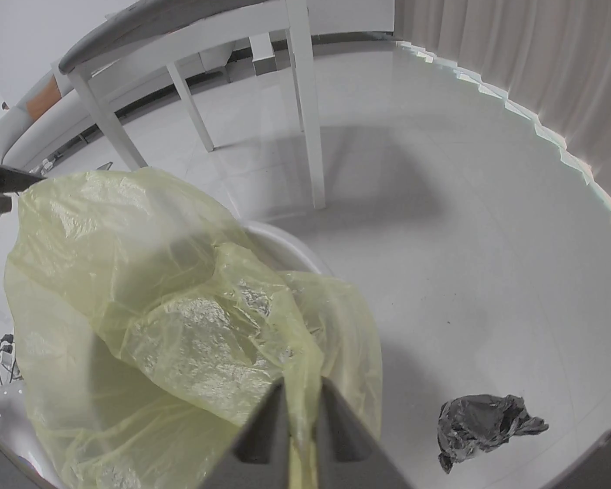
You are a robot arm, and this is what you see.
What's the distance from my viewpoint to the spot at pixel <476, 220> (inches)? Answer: 17.5
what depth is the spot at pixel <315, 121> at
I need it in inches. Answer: 13.4
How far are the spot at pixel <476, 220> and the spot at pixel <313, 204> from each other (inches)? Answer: 15.0
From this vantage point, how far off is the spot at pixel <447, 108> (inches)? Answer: 29.7
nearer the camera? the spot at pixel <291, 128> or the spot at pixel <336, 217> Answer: spot at pixel <336, 217>
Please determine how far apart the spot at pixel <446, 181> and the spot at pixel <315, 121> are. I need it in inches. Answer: 15.3
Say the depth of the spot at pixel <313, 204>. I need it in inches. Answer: 20.3
